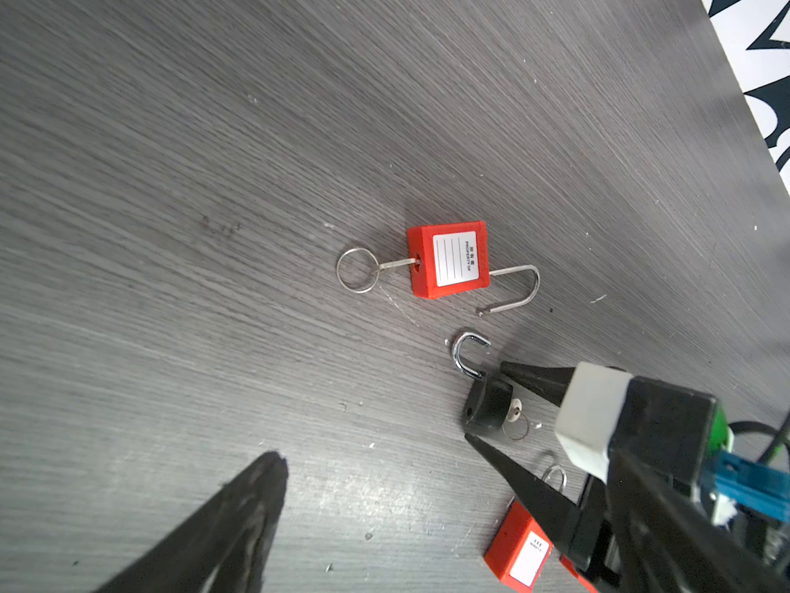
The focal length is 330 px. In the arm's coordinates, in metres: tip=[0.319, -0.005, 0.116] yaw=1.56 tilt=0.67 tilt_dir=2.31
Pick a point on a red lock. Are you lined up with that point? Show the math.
Red lock: pixel (450, 248)
Going straight down, the gripper lands at: (341, 375)
Gap right in the picture ≈ 0.056 m
Gap up in the picture ≈ 0.068 m
Picture right, in the arm's axes = (cos(yaw), sin(yaw)) = (cos(1.56), sin(1.56)) = (0.011, 1.000)
Picture up, in the arm's axes = (-sin(yaw), cos(yaw)) = (-1.000, 0.011)
Move = gap right · picture right + gap up · picture up = 0.056 · (0.011, 1.000) + 0.068 · (-1.000, 0.011) = (-0.067, 0.057) m
New position = tip + move = (0.319, -0.005) + (-0.067, 0.057) = (0.252, 0.052) m
Length of the move = √((-0.067)² + 0.057²) = 0.088 m
Lined up (within 0.02 m)? 0.088 ≥ 0.02, so no
